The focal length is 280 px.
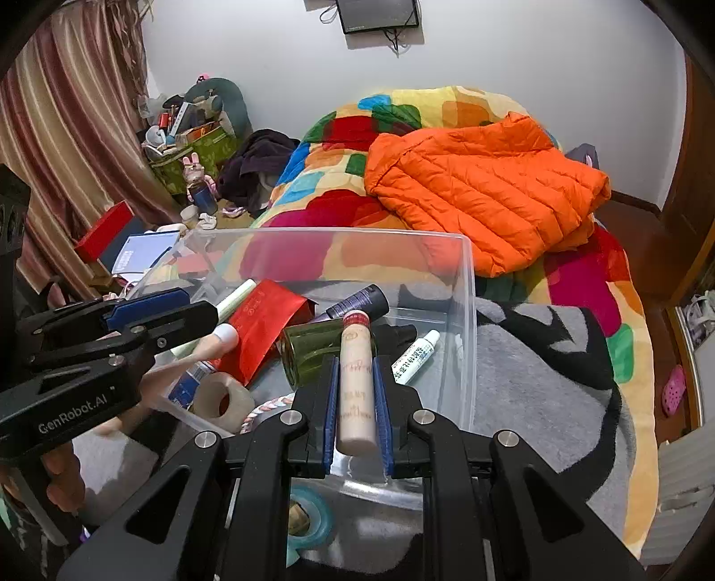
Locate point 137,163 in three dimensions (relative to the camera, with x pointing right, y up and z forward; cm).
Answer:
(-141.1, 87.8, 125.4)

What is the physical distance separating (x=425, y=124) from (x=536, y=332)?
2.285 feet

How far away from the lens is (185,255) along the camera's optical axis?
0.24 meters

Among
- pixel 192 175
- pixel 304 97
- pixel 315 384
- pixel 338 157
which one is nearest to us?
pixel 315 384

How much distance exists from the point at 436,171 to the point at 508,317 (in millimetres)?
327

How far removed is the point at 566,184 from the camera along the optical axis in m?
0.31

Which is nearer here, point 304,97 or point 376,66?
point 376,66

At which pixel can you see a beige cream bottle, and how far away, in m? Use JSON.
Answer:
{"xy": [355, 389], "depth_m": 0.102}

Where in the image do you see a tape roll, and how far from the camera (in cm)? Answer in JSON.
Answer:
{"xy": [224, 398], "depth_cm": 16.9}

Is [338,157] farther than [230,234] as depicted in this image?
Yes

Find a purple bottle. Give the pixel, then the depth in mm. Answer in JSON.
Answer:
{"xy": [358, 302], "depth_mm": 206}

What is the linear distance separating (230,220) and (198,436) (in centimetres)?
102.2

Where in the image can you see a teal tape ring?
(313,519)

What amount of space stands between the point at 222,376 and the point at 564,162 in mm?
577

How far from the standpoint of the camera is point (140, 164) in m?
1.28

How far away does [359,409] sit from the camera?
9.5 centimetres

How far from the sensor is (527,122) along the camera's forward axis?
394mm

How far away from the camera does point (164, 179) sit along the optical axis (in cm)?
147.4

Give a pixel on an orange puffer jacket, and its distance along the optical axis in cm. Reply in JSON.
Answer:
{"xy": [483, 192], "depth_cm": 37.3}

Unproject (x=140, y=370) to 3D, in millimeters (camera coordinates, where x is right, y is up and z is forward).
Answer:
(-82, -29, 82)

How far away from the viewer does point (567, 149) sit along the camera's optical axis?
1.13 m

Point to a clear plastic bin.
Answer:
[465, 286]

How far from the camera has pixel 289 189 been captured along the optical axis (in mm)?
640
